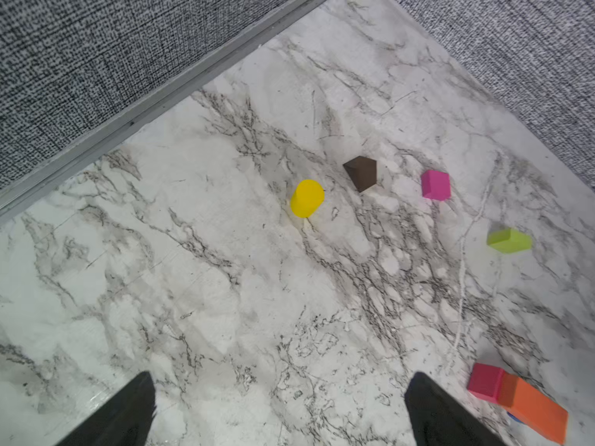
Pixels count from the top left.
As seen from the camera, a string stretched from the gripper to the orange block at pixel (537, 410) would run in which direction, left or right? Right
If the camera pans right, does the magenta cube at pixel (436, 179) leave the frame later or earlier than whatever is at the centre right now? Later
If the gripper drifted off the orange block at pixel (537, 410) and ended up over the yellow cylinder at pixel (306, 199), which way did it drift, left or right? Left
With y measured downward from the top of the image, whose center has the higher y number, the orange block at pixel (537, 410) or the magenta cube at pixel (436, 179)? The orange block
